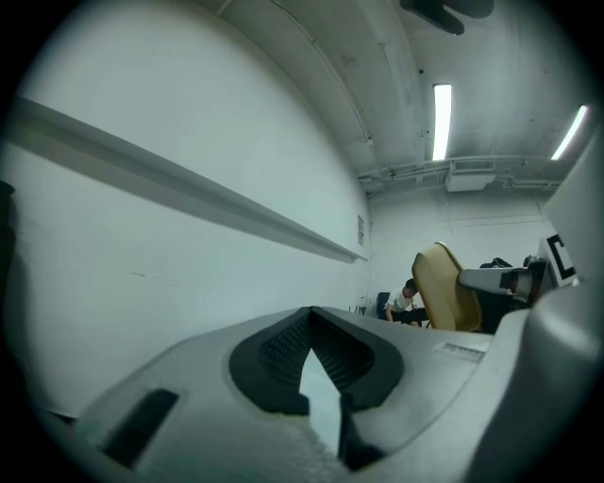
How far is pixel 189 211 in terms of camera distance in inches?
24.87

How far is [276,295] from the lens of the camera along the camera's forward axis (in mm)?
1078

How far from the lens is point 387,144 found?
1932 millimetres

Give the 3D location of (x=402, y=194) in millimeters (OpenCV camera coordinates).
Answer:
(2285, -1063, 2844)

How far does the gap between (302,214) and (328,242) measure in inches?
25.18

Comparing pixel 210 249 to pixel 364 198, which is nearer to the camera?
pixel 210 249

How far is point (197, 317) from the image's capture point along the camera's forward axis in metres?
0.60

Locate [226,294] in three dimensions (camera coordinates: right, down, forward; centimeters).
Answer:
(-46.1, 32.7, 76.3)

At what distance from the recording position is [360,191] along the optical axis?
273.8cm

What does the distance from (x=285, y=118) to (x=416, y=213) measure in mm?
3092

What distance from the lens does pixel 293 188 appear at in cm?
109.4

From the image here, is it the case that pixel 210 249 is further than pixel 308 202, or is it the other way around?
pixel 308 202

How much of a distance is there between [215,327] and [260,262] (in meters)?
0.51

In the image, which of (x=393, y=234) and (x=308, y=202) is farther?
(x=393, y=234)

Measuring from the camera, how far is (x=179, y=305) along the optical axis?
0.55 meters

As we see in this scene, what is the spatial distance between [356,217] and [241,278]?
6.871 ft

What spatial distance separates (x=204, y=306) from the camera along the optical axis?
2.119 feet

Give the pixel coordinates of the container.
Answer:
[442,288]
